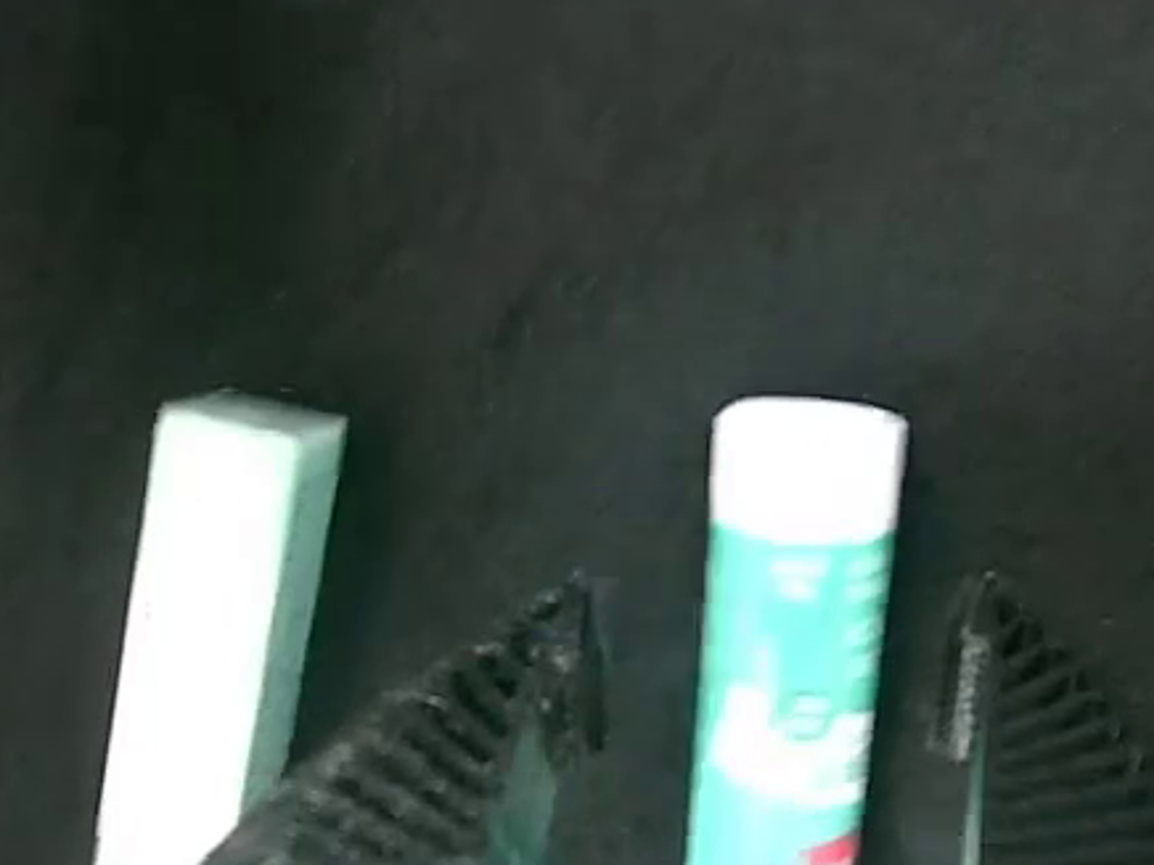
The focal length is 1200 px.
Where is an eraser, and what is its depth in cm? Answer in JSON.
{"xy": [223, 636], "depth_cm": 14.1}
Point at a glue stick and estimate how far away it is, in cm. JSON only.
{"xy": [787, 739], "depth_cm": 13.2}
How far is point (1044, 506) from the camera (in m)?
0.14
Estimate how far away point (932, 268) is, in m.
0.14
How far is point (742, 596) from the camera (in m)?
0.13
